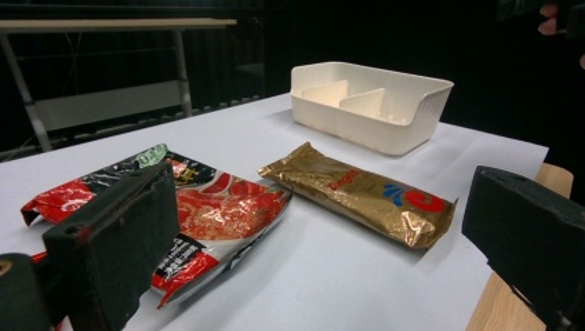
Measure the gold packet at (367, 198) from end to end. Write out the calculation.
Physical span ≈ 19.3 cm
Edge pixels: (275, 161), (445, 229)
Span in the image = √((445 - 275)² + (229 - 161)²) = 183 px
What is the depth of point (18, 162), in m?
0.380
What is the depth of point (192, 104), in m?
2.449
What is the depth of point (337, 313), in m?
0.207
